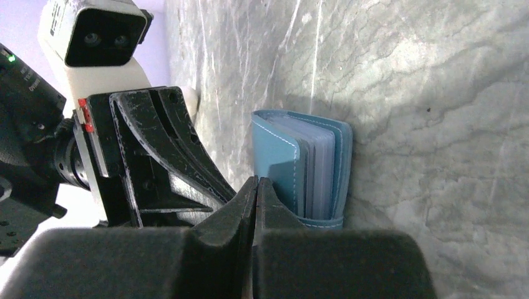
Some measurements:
### I need to center on the blue card holder at column 280, row 151. Shift left or right?
right

### How far away from the viewer does the blue card holder at column 280, row 151 sit? Roughly is fine.
0.13 m

